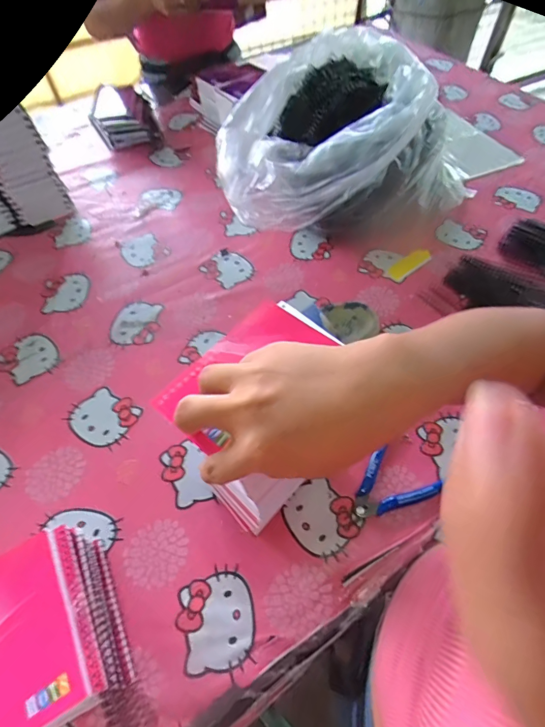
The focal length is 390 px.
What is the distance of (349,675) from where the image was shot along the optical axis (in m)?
0.355

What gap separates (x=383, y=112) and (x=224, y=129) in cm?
22.8

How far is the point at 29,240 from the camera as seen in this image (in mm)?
691

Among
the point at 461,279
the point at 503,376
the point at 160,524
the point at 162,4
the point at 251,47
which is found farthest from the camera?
the point at 251,47

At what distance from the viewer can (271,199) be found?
1.760 feet

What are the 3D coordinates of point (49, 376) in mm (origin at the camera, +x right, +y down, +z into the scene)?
(-306, 18, 530)

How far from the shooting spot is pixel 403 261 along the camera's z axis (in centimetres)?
63.5

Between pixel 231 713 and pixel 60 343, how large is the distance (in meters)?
0.484

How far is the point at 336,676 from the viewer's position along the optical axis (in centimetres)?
36.6

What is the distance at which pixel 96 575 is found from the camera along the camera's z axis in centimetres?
35.9

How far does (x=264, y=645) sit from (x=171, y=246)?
1.923ft

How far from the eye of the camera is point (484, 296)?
61.5cm

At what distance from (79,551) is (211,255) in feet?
1.545

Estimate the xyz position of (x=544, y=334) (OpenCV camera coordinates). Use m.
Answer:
(0.188, -0.020, 0.268)

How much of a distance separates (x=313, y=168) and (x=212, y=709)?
2.009ft

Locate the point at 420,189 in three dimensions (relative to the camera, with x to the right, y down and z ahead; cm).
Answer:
(24.2, -28.5, 63.6)

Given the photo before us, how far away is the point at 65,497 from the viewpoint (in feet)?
1.449

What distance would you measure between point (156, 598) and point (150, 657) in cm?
4.7

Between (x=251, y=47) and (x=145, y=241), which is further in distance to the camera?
(x=251, y=47)

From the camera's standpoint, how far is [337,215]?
2.005 feet

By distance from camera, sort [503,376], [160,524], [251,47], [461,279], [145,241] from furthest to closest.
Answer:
[251,47]
[145,241]
[461,279]
[160,524]
[503,376]

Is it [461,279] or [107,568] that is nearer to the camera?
[107,568]

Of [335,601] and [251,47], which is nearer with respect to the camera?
[335,601]
